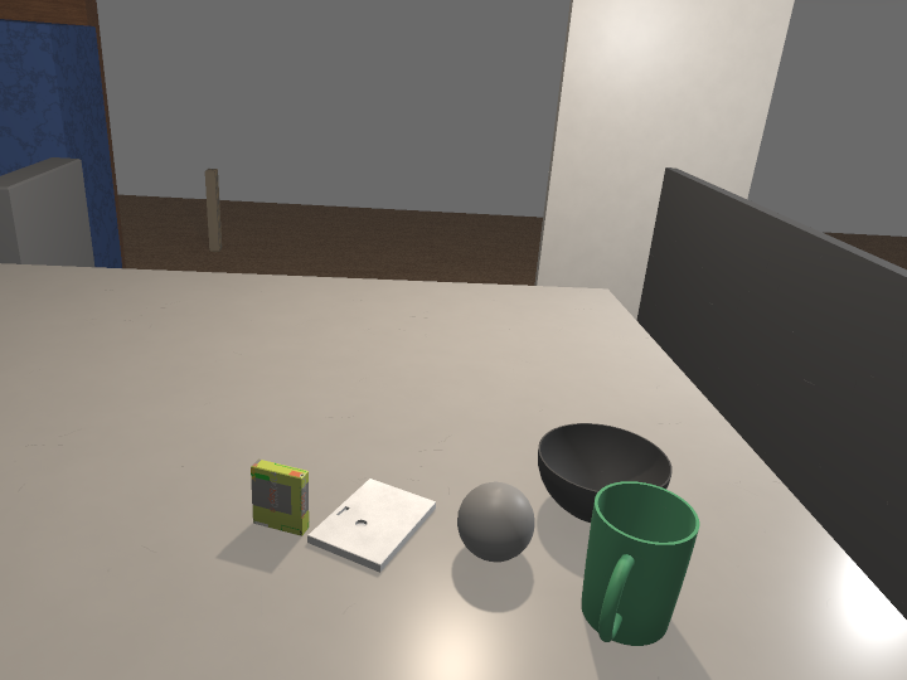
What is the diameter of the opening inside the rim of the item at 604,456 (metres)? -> approx. 0.12 meters
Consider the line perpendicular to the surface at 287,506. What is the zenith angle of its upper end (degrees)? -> approx. 90°
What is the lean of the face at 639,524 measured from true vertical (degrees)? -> approx. 2°
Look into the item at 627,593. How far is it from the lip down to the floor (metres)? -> approx. 0.09 meters
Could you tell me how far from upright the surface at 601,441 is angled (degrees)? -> approx. 14°
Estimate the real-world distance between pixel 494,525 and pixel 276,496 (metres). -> approx. 0.19 meters
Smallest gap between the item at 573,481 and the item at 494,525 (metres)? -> approx. 0.03 meters
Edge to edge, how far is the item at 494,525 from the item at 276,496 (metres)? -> approx. 0.13 meters
